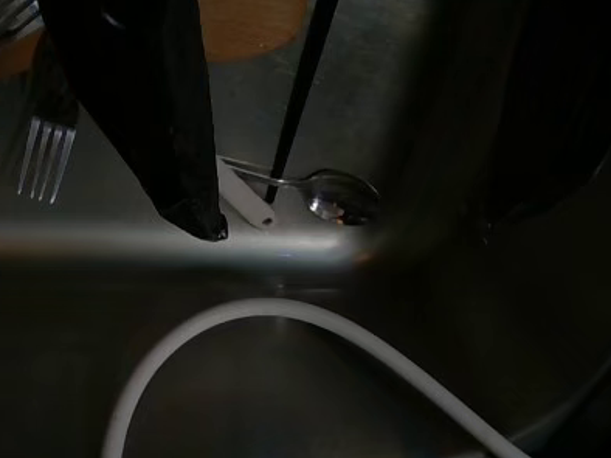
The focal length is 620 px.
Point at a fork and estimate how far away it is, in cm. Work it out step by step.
Pixel: (42, 149)
Edges: (27, 116), (77, 122)
Size in pixels = sqrt((77 - 27)**2 + (122 - 116)**2) = 50 px
Real size ~ 2.7 cm
Distance = focal length * real size / size in pixels = 620 * 2.7 / 50 = 33.5 cm
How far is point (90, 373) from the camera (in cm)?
35.4
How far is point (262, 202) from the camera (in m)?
0.426
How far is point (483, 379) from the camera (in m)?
0.373
